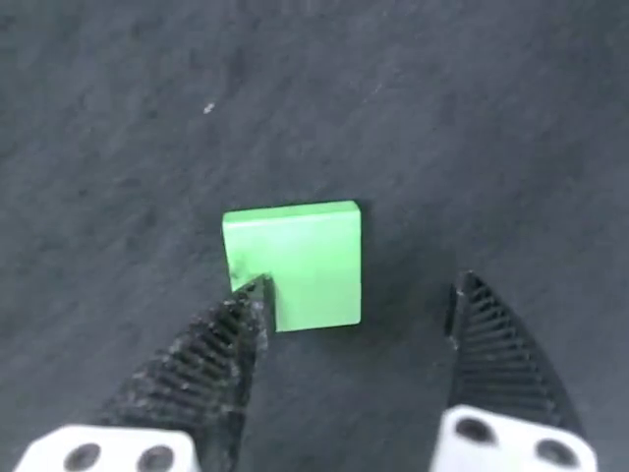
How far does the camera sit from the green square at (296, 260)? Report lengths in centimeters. 11.7
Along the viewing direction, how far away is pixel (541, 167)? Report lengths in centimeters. 12.7
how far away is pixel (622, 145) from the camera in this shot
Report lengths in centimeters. 12.9
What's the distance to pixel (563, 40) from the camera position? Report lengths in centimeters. 11.5
